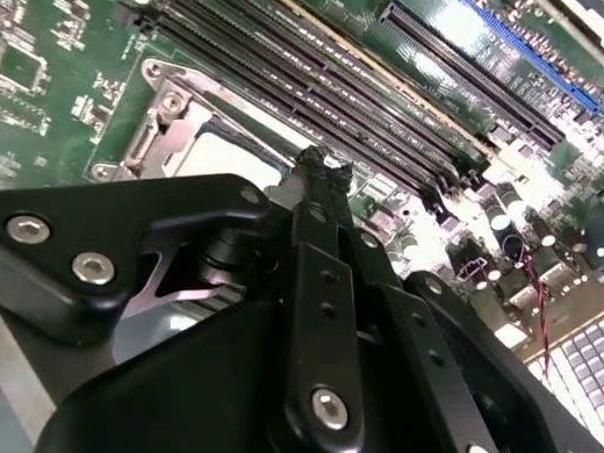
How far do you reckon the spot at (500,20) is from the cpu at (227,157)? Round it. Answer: Approx. 11 cm.
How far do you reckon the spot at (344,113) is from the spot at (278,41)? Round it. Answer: Approx. 4 cm.
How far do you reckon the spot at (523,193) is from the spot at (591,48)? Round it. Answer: Approx. 11 cm.
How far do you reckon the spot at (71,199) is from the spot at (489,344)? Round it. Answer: Approx. 9 cm.
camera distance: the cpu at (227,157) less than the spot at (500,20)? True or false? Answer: False.
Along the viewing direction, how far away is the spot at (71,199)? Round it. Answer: Approx. 8 cm.
